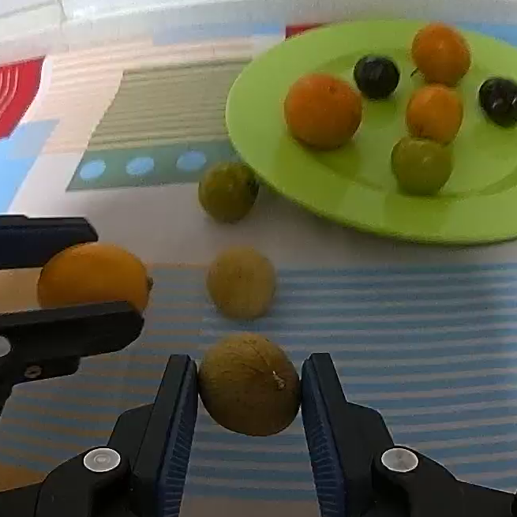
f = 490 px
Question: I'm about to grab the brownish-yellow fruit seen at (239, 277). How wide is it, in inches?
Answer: Approximately 1.1in

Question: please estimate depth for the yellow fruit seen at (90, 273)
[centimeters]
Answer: Approximately 14.0cm

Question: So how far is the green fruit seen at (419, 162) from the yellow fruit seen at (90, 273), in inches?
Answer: Approximately 5.9in

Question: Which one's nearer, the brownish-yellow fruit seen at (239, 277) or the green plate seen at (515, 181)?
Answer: The brownish-yellow fruit

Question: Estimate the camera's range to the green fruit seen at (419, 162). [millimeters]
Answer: Approximately 210mm

